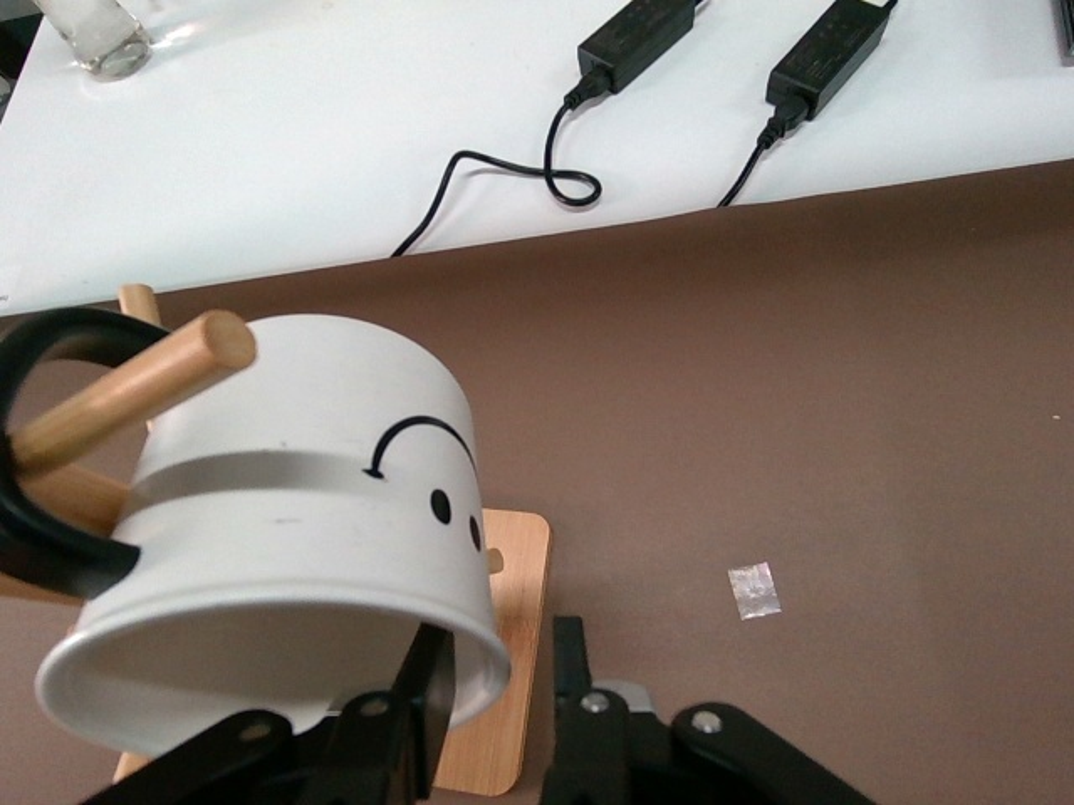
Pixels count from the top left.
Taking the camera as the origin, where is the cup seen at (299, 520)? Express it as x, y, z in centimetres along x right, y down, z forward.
(-4.7, 2.1, 12.5)
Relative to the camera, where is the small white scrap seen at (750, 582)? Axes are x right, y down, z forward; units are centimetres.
(12.4, 10.3, 38.6)
